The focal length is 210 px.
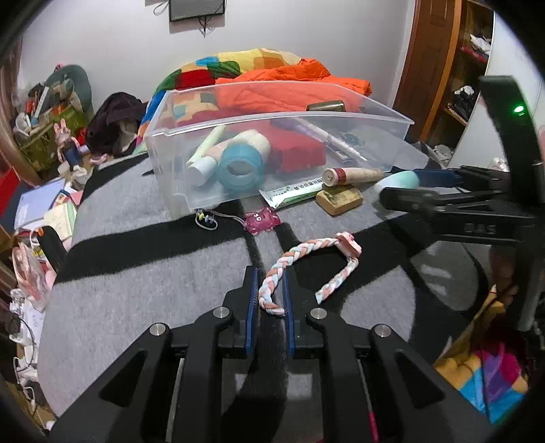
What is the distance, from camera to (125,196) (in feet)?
0.568

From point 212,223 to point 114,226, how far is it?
0.093 metres

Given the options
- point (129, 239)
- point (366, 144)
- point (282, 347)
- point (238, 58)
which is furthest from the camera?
point (238, 58)

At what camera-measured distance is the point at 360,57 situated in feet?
4.795

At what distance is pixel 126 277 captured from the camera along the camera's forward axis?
117 mm

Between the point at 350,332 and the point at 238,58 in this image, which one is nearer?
the point at 350,332

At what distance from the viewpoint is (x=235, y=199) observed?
0.177 meters

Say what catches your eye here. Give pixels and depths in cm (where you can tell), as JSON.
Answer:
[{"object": "keyring", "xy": [261, 222]}, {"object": "green-white tube", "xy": [296, 193], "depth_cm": 17.3}]

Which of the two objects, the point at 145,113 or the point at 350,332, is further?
the point at 145,113

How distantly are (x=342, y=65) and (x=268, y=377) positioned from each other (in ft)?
7.285

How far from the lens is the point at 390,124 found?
0.170 meters

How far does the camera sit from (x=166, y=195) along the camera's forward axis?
0.142m

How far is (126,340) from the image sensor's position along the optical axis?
0.088 meters

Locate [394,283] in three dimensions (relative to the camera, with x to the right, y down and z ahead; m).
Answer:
(0.085, 0.044, 0.123)

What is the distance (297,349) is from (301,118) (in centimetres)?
14.2

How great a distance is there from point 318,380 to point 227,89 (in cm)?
30.6

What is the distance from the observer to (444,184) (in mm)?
163

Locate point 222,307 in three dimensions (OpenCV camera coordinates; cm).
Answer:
(-2.0, 3.5, 7.7)
